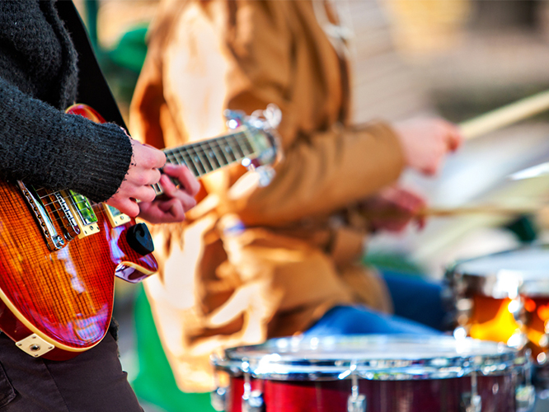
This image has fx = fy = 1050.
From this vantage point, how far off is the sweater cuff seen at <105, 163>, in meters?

It's 1.26 m away.

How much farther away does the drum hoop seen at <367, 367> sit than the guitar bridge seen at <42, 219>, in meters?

Around 0.21 m deeper.

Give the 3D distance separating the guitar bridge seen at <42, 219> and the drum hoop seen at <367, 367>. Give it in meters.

Looks like 0.50 m.

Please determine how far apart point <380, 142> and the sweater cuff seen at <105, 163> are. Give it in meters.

About 0.80 m.

